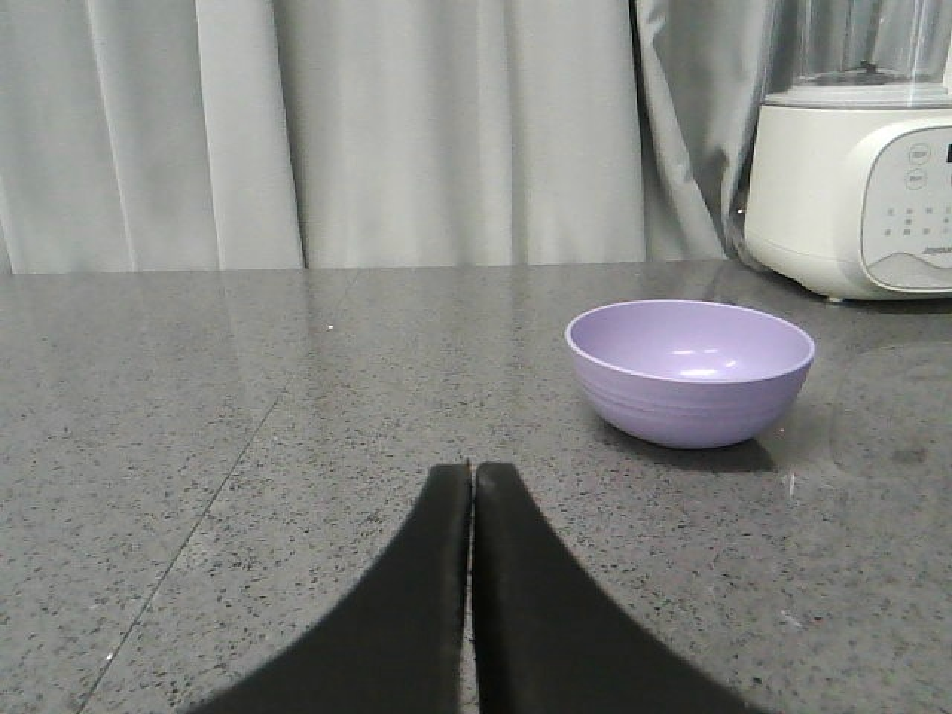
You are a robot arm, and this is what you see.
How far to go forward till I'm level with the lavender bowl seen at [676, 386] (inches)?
9.0
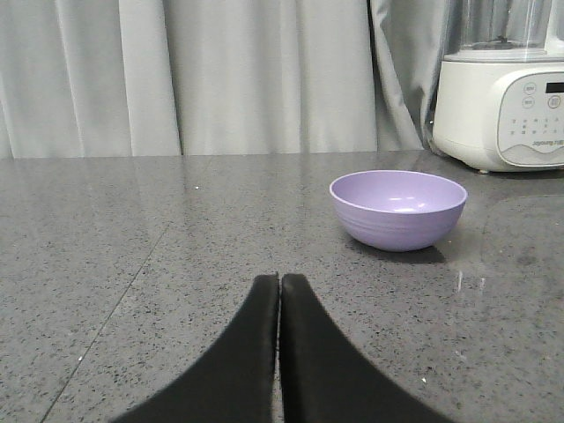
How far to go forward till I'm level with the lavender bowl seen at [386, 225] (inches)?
10.3
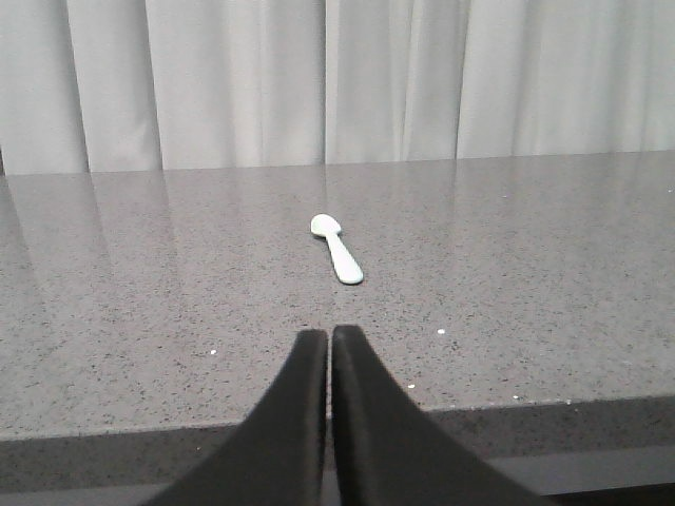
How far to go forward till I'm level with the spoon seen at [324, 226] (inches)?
16.9
